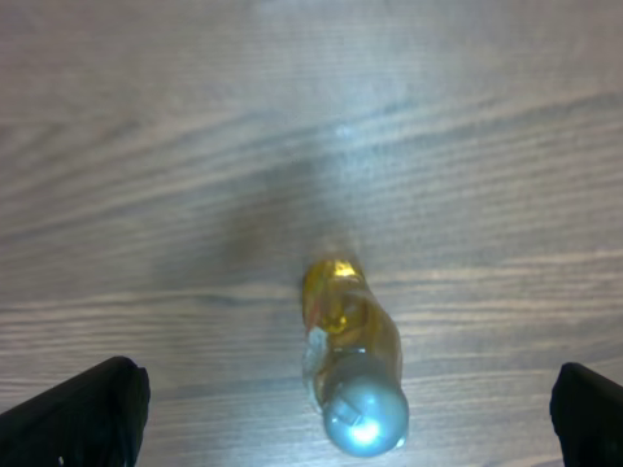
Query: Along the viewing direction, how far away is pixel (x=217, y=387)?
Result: 31.5 centimeters
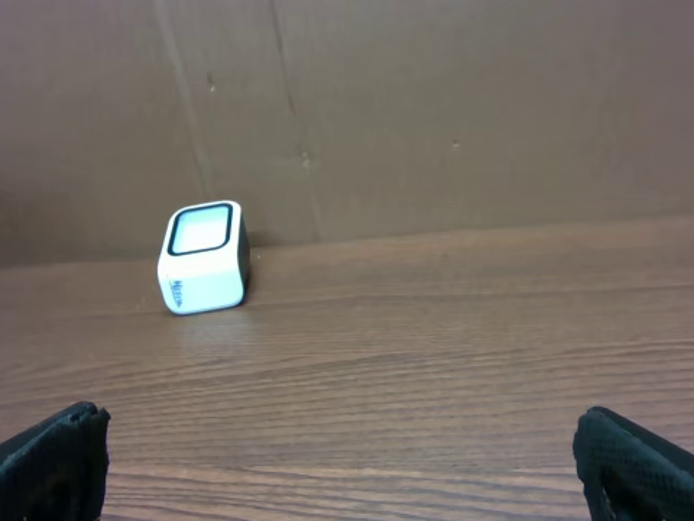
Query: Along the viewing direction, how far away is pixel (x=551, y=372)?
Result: 35.8 centimeters
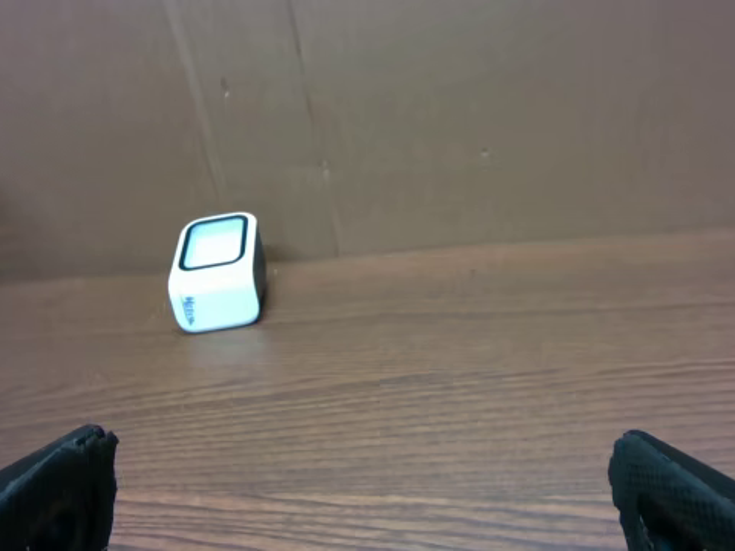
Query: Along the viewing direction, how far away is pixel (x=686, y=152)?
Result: 53.4 centimeters
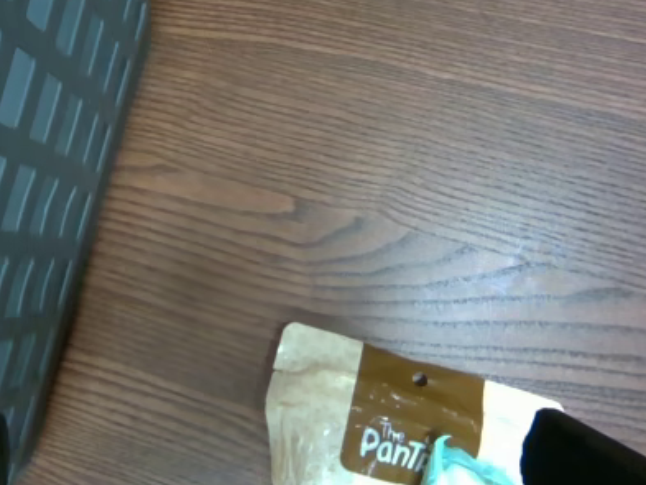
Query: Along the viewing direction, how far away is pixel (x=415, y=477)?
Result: 26.3 centimeters
